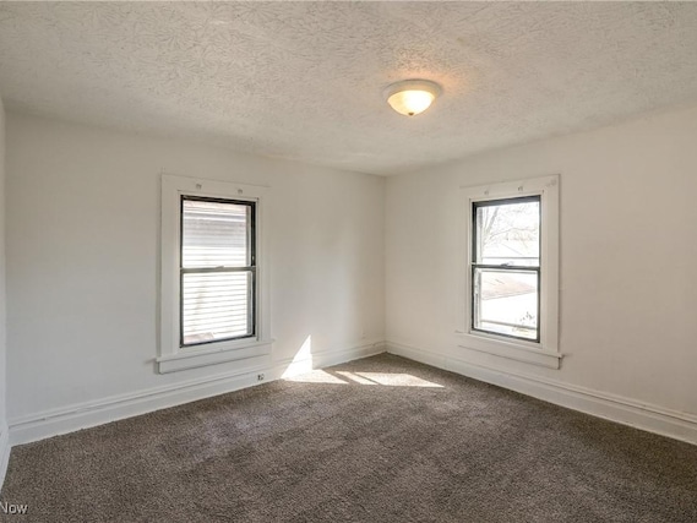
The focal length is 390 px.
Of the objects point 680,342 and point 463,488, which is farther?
point 680,342

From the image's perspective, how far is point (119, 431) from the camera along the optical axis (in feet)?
9.50

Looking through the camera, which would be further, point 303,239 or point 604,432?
point 303,239

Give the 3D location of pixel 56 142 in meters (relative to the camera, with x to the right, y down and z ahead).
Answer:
(-2.12, -0.86, 2.86)

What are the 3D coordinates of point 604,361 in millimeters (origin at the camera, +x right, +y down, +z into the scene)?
(2039, 800, 3106)

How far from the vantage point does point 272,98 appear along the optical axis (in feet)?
8.25

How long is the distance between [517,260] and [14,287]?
13.2 feet

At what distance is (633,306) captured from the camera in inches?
116

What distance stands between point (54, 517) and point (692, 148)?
173 inches

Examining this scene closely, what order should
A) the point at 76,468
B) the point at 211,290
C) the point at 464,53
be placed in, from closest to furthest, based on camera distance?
the point at 464,53 → the point at 76,468 → the point at 211,290

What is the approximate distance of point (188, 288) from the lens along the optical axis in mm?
3501

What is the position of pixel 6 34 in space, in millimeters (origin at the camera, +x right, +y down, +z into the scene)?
(-1555, -1031, 1794)

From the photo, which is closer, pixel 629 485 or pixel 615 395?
pixel 629 485

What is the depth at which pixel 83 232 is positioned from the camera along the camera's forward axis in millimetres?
2962

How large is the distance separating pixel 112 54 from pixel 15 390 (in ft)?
7.70

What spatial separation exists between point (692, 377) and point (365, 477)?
92.3 inches

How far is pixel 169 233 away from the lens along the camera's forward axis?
333cm

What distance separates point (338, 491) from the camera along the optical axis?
7.18ft

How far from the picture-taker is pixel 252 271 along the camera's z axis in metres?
3.89

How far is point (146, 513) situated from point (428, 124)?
3031 mm

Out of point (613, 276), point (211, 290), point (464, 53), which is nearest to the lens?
point (464, 53)

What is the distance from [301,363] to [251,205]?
177 centimetres

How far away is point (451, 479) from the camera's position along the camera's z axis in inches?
90.1
